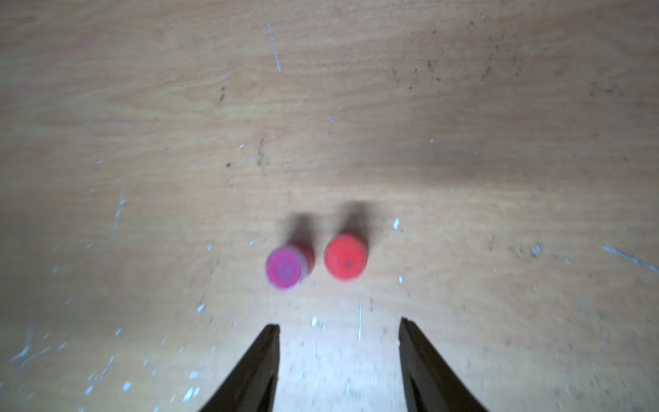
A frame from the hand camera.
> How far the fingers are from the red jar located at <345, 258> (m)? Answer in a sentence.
The gap from the gripper tips to the red jar located at <345, 258> is around 0.078 m.
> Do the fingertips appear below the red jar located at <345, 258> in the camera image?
Yes.
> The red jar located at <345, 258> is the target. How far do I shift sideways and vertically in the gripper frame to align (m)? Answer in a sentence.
In gripper coordinates, pointing the fingers straight at the red jar located at <345, 258> calls for a shift of 0.008 m to the right and 0.022 m down.
